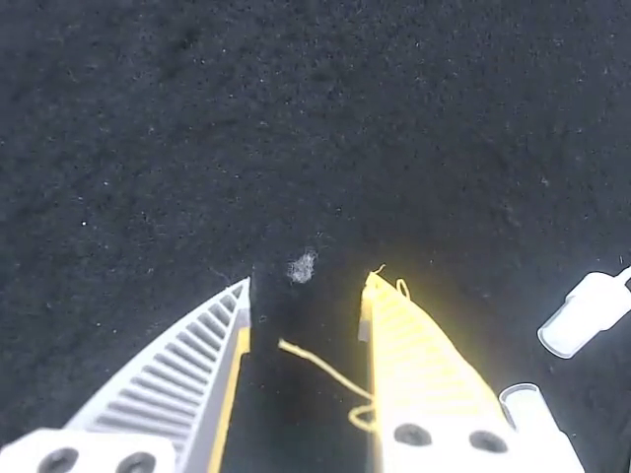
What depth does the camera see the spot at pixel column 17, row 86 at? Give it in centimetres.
roughly 14.8 cm
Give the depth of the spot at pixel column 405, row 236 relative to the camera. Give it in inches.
roughly 7.5 in
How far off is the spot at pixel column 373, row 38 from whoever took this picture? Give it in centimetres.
roughly 19.2 cm
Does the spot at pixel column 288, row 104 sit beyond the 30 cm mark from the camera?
no
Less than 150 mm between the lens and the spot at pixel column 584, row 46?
no
